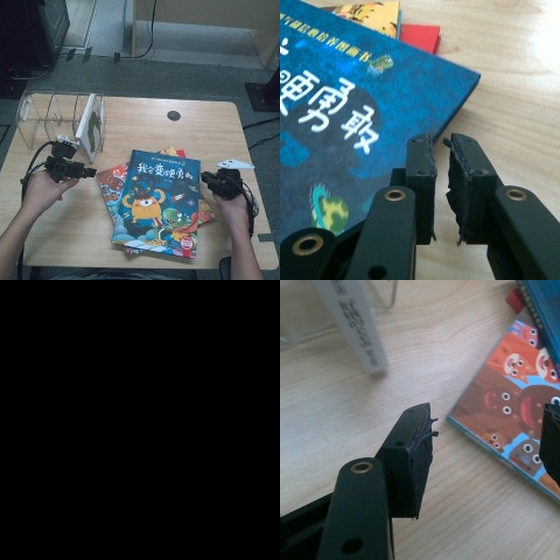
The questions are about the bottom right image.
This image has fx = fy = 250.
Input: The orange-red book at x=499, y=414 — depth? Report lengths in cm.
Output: 16.4 cm
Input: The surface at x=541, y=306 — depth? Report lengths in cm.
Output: 18.1 cm
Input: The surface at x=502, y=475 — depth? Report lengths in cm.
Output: 17.6 cm
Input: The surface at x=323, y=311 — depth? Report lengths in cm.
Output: 18.6 cm
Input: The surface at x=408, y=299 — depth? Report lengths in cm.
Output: 19.8 cm
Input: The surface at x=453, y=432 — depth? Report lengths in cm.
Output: 17.8 cm
